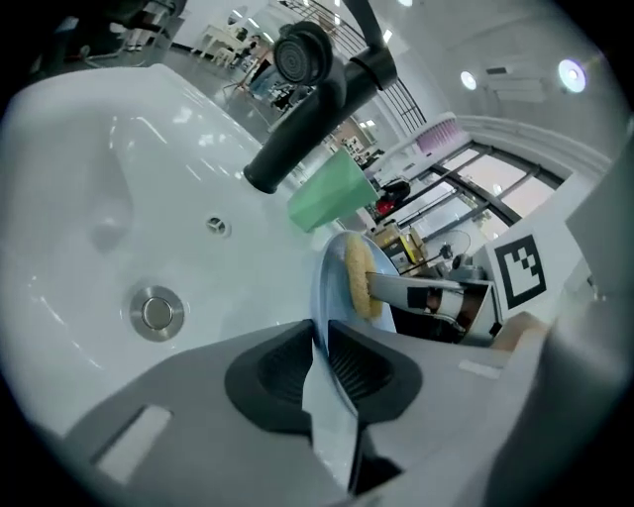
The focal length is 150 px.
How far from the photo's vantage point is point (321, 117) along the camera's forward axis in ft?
0.34

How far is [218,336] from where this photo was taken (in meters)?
0.07

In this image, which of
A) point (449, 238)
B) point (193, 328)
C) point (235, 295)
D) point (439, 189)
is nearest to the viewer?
point (193, 328)

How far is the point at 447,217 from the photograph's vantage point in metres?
2.58

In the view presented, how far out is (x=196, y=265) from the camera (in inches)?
3.05

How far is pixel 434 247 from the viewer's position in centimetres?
248.1

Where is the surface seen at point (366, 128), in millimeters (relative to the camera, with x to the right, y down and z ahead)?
(1603, -4197, 4207)

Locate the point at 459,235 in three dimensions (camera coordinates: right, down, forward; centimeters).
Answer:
(260.7, -27.8, 220.0)

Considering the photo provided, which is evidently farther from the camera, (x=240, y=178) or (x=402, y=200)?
(x=402, y=200)

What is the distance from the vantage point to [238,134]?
155 millimetres

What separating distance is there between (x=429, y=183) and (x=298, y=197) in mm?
4635

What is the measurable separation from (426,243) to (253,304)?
338.5 cm

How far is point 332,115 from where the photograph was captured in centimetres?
10.2

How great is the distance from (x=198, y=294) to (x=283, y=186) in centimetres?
15.5

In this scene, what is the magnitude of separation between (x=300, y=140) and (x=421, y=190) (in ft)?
14.40

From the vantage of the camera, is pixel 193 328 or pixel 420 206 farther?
pixel 420 206

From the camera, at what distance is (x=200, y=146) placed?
109 mm
